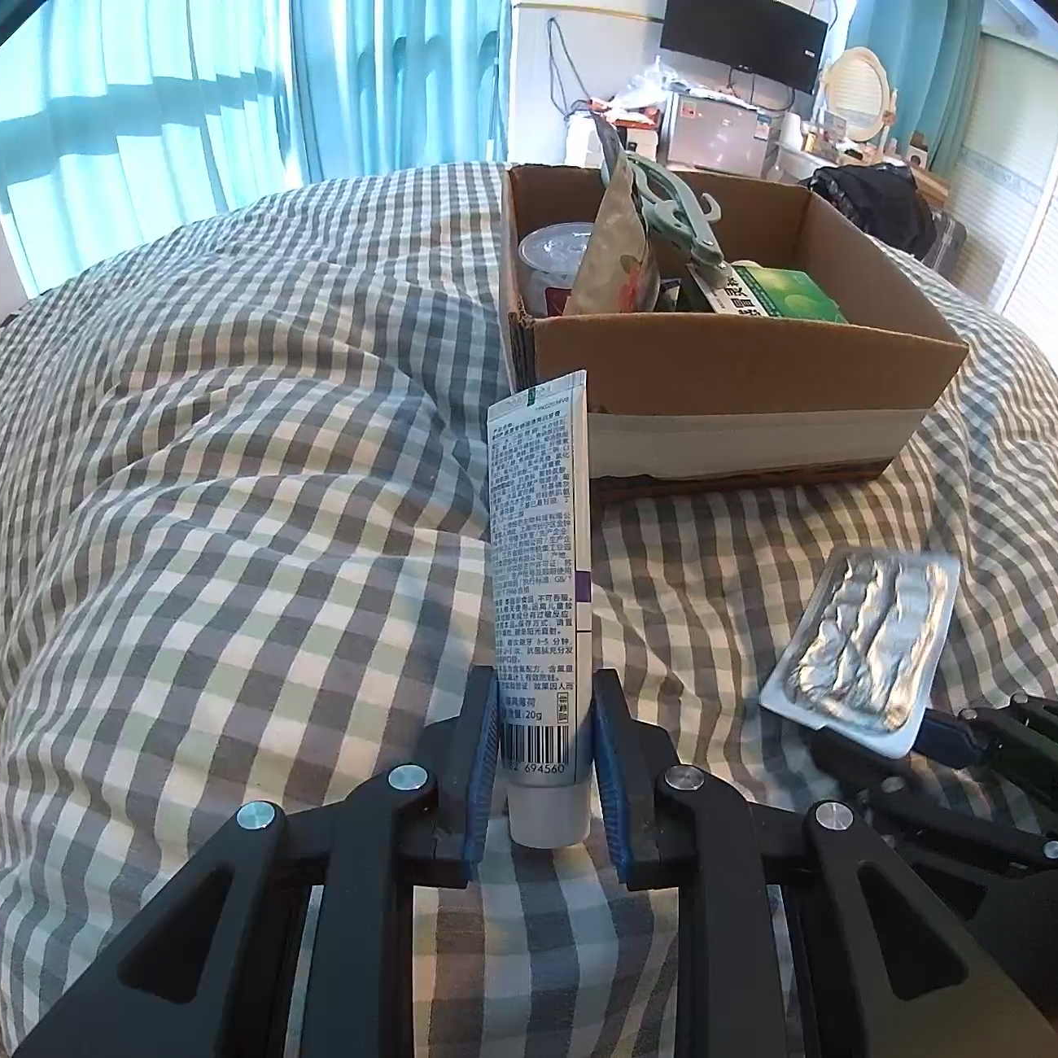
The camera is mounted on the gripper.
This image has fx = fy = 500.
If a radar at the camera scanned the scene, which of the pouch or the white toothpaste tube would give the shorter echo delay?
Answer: The white toothpaste tube
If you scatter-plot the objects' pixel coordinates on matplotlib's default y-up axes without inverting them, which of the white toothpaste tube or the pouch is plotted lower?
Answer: The pouch
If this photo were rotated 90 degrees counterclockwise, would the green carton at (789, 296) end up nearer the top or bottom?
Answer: Top
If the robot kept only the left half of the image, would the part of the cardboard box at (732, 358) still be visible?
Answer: No
